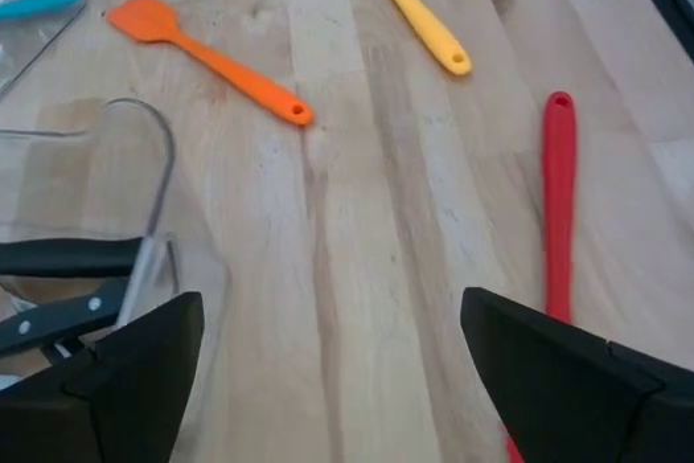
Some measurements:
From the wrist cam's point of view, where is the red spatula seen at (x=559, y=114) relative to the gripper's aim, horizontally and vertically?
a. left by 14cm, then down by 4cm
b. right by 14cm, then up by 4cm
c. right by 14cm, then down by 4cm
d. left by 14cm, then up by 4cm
b.
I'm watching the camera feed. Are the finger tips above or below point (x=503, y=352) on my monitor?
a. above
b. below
a.
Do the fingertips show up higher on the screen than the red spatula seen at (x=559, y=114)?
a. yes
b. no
b.
